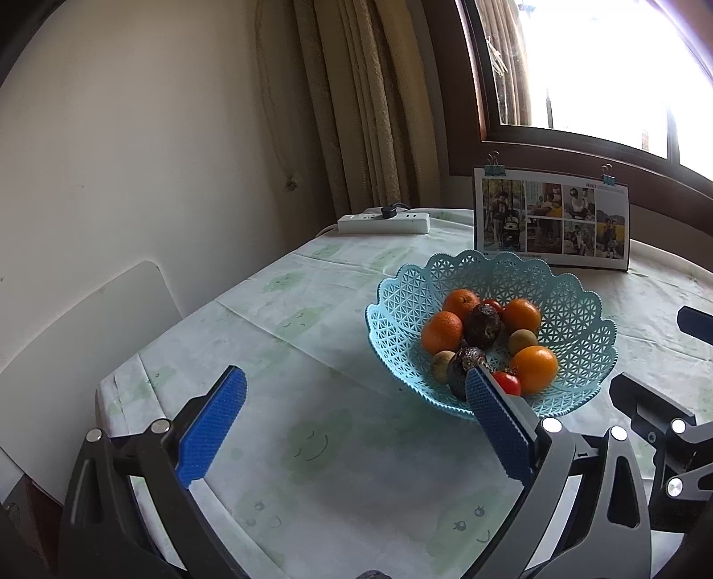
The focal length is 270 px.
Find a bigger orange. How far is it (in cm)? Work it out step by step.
Position in the image: (441, 332)
Opposite edges: (420, 336), (463, 328)
Apparent span = √((463 − 420)² + (336 − 328)²) = 44 px
Actual span ≈ 3.7 cm
Depth = focal length × actual span / apparent span = 270 × 3.7 / 44 = 22.7 cm
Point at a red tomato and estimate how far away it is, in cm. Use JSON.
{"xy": [511, 382], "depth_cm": 15.5}
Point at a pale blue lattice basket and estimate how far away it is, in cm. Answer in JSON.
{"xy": [575, 332], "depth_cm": 18.6}
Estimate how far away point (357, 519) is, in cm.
12.5
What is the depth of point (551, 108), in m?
1.257
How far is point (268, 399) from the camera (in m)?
0.220
